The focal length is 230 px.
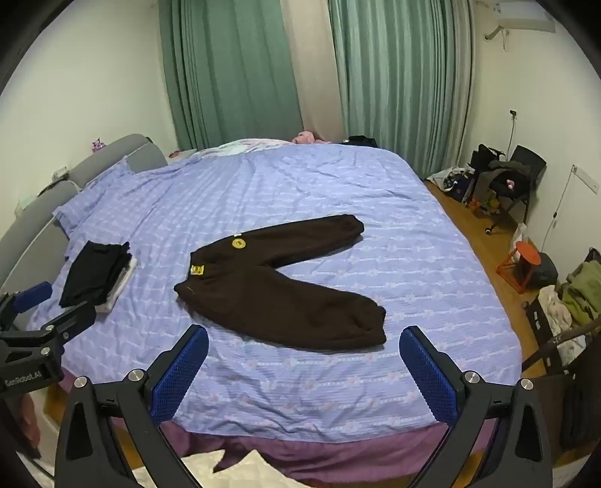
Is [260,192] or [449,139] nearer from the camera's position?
[260,192]

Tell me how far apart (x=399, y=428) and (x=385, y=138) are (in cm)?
246.6

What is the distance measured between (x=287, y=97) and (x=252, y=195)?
1614 millimetres

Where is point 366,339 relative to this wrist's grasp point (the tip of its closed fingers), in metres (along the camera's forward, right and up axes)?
(0.326, 0.131, -0.136)

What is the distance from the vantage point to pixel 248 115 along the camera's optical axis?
2.04 m

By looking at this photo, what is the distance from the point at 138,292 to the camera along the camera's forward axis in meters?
0.62

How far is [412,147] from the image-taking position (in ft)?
6.95

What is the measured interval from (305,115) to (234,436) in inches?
96.83

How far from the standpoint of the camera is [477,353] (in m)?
0.42

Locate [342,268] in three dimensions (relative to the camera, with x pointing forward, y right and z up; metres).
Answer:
(0.650, 0.110, -0.031)

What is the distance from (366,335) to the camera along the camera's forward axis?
0.46 m

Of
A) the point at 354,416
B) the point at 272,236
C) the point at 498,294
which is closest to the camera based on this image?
the point at 354,416

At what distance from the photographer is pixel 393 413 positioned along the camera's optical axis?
14.52 inches

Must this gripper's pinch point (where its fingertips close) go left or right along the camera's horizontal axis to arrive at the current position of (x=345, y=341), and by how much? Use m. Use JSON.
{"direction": "right", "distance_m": 0.087}

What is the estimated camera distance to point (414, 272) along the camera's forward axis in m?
0.63

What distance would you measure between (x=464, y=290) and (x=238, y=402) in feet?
2.20

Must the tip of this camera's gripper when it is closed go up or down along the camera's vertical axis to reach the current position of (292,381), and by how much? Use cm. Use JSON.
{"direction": "down", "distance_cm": 21.7}

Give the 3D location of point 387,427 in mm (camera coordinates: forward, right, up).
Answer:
(355, 171, -344)

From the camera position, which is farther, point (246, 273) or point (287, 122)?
point (287, 122)

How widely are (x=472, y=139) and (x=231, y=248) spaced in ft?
9.36

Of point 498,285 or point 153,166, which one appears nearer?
point 498,285

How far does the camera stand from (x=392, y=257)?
2.225 feet

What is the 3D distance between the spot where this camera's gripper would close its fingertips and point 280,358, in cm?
38.6

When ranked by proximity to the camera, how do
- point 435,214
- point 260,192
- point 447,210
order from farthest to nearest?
point 447,210, point 260,192, point 435,214

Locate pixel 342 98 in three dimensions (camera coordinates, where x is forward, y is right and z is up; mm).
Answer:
(1873, 382, 1566)

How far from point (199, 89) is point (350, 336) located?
2.57m

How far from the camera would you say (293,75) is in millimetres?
1736
